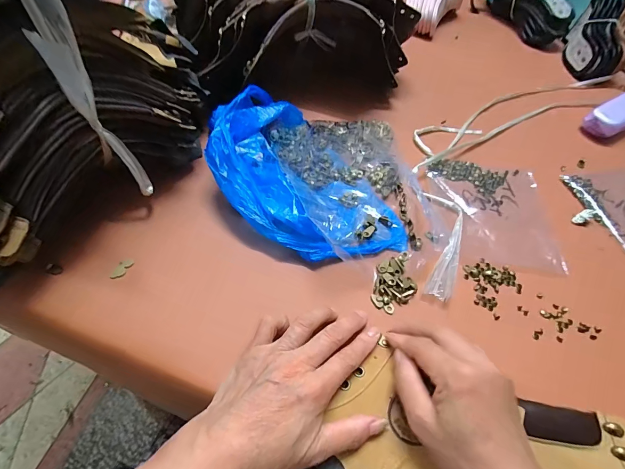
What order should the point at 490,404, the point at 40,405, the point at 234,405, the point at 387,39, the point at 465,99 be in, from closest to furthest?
1. the point at 490,404
2. the point at 234,405
3. the point at 387,39
4. the point at 465,99
5. the point at 40,405

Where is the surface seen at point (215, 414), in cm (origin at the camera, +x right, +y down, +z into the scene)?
(-6.8, 12.6, 23.3)

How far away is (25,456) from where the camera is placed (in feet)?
2.921

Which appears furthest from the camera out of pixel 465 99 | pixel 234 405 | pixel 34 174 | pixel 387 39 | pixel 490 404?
pixel 465 99

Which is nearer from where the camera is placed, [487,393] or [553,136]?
[487,393]

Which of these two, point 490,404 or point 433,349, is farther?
point 433,349

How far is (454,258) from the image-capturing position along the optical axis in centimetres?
34.8

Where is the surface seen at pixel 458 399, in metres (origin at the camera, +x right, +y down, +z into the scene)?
(0.092, 0.104, 0.210)

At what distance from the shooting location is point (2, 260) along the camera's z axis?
0.275 metres

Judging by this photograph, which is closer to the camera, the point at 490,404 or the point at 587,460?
the point at 490,404

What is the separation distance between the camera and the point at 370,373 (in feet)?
0.908

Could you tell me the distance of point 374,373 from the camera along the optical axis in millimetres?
277

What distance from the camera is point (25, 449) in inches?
35.32

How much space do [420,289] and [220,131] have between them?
0.849 feet

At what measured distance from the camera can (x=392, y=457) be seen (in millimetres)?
246

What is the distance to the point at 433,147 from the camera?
454mm

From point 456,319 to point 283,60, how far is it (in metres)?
0.418

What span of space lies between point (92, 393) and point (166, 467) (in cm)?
98.6

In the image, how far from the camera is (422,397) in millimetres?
233

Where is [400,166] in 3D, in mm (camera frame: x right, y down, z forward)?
(112, -87, 422)

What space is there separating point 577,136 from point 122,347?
2.137ft

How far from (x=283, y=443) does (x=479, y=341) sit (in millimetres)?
196

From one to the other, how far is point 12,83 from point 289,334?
0.280 m
